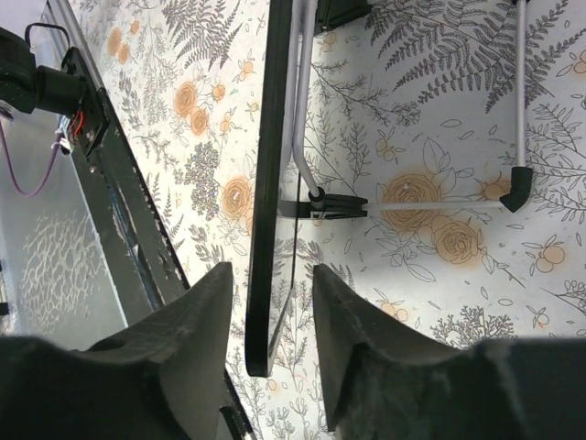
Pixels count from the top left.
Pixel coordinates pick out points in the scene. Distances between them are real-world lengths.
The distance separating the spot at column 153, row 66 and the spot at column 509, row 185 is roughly 16.7 inches.
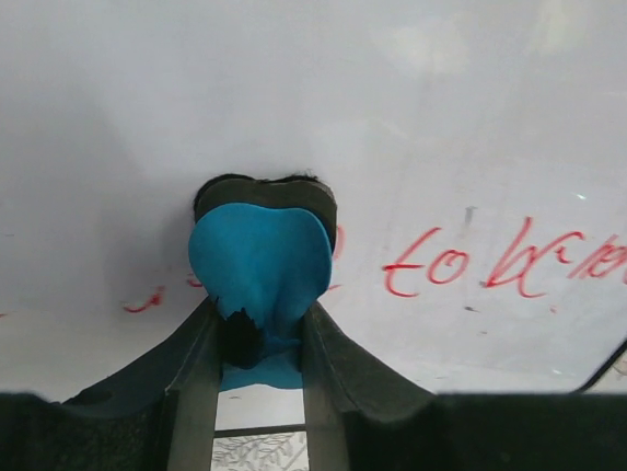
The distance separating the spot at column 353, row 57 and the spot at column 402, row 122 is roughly 0.9 inches.
